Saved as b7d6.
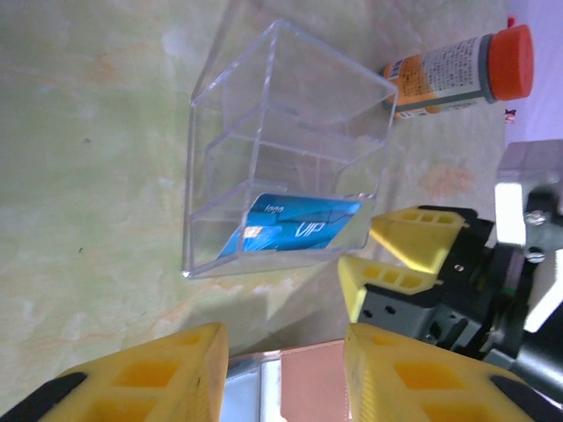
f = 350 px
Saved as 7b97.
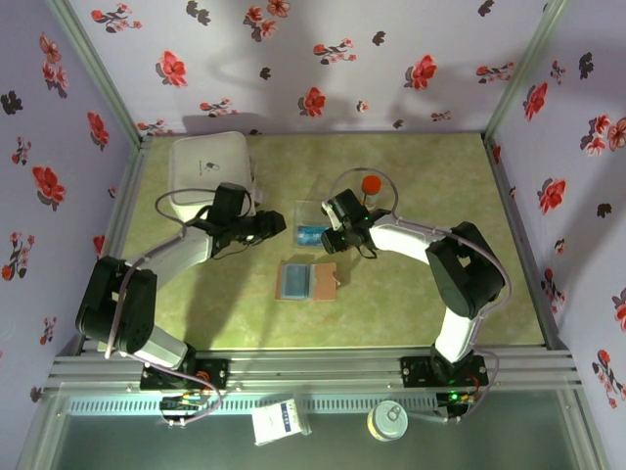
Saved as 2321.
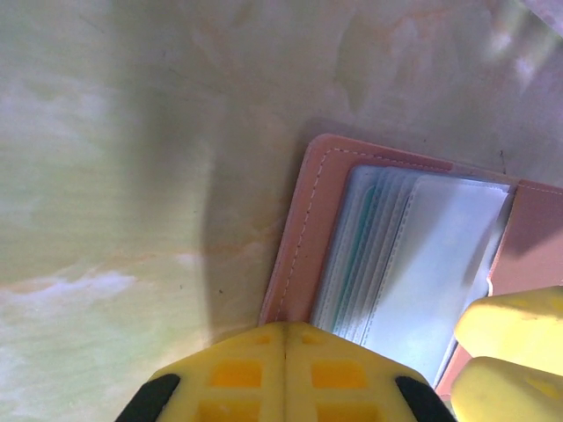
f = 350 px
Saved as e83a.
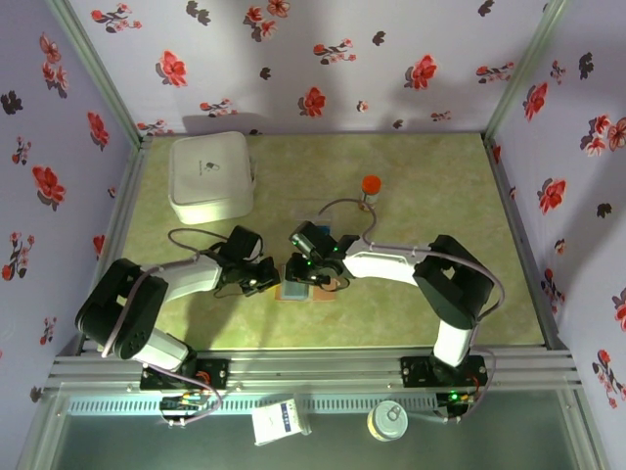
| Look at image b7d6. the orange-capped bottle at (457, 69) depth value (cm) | 26.3 |
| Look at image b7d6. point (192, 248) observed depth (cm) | 18.6 |
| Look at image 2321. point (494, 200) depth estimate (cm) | 10.9 |
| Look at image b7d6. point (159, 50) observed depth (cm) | 17.1 |
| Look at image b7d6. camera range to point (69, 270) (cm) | 14.7 |
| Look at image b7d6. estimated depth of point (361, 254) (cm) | 30.1 |
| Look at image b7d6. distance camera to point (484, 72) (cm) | 25.2 |
